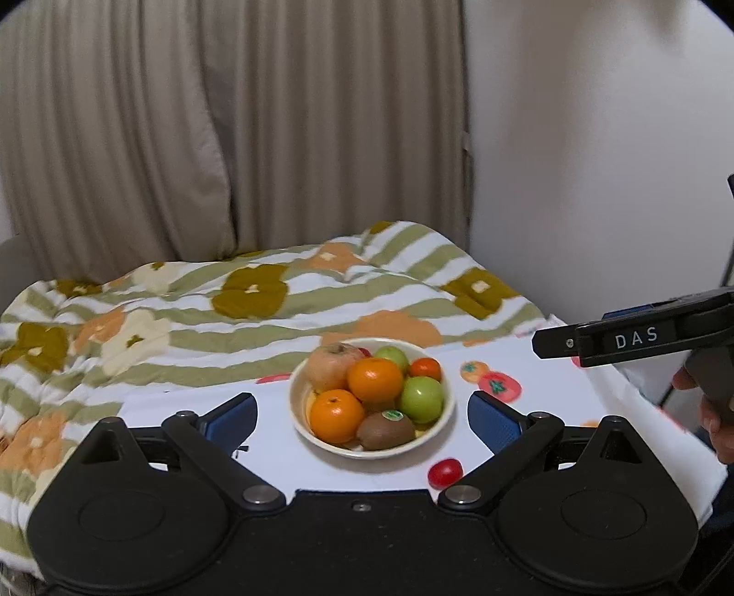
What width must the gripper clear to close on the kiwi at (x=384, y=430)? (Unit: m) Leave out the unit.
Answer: 0.039
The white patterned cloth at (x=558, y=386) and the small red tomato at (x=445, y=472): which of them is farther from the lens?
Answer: white patterned cloth
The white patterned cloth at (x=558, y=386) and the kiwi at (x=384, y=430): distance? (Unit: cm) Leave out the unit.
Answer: 26.6
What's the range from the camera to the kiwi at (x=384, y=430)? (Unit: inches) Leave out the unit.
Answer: 12.8
